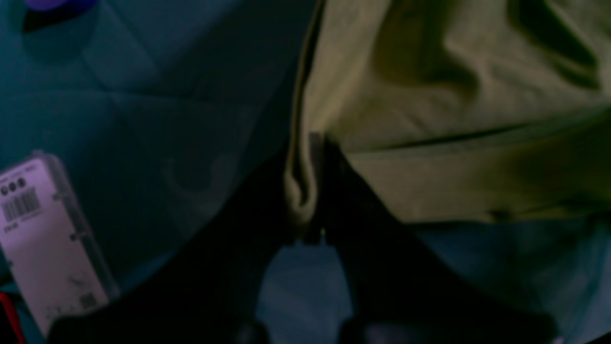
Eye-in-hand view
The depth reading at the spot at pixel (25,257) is 5.4 in.
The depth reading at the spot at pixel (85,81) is 6.0 in.
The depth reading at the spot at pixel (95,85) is 6.0 in.
